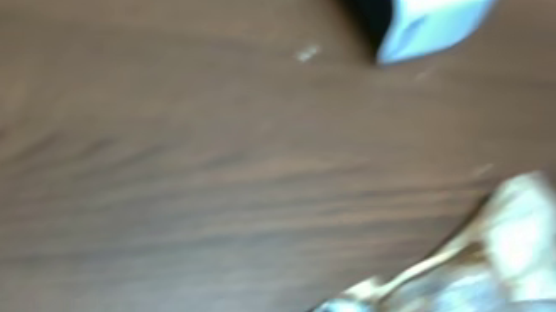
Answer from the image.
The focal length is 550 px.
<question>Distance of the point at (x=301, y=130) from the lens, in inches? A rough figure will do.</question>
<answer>14 in.</answer>
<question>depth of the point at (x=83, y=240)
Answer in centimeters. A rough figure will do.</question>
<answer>28 cm.</answer>
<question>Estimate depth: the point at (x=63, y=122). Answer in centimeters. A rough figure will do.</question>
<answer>31 cm.</answer>
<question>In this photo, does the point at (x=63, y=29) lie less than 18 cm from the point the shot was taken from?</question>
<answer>No.</answer>
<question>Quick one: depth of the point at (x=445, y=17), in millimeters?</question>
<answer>402 mm.</answer>
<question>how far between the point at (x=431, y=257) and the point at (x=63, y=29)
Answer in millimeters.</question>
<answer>276 mm.</answer>
